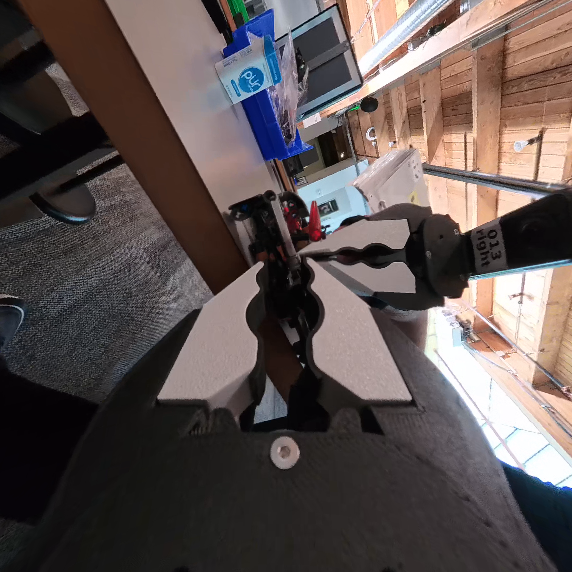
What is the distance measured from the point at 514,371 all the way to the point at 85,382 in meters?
5.59

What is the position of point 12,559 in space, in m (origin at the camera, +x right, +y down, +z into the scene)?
(-0.571, 0.569, 0.500)

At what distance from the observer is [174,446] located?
0.05 metres

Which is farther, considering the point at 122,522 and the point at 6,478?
the point at 6,478

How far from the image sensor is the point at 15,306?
1.875 ft

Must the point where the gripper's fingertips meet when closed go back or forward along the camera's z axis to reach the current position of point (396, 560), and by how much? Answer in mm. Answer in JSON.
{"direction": "back", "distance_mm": 115}

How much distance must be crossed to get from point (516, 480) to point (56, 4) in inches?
20.43

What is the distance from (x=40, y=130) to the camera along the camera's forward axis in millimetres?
811

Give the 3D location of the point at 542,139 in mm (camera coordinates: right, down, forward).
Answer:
(2798, -1593, 2617)

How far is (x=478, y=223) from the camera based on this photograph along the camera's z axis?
12.220 feet

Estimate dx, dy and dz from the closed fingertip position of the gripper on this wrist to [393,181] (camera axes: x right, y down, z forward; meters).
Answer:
(0.216, -0.195, 0.332)

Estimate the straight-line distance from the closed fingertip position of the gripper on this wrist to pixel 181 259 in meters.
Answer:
1.50

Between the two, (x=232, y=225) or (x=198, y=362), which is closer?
(x=198, y=362)

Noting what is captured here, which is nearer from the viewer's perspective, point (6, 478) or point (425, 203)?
point (6, 478)

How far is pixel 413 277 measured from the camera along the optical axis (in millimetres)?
194

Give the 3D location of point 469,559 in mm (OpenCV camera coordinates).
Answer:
(28, 42, 37)

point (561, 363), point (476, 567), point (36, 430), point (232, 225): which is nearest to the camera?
point (476, 567)

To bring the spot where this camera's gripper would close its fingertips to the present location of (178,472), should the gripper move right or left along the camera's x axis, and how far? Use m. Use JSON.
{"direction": "left", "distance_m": 0.021}

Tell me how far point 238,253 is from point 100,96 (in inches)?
3.69

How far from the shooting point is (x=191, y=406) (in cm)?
6.2

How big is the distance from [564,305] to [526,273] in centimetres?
62.7

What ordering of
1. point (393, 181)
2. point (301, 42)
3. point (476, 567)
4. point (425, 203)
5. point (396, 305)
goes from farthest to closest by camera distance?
1. point (301, 42)
2. point (425, 203)
3. point (393, 181)
4. point (396, 305)
5. point (476, 567)

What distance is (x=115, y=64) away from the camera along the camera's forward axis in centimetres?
10.2

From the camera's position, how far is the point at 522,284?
3.58 m

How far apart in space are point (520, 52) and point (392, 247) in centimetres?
415.3

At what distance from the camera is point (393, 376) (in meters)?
0.07

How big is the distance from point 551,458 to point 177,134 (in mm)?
6899
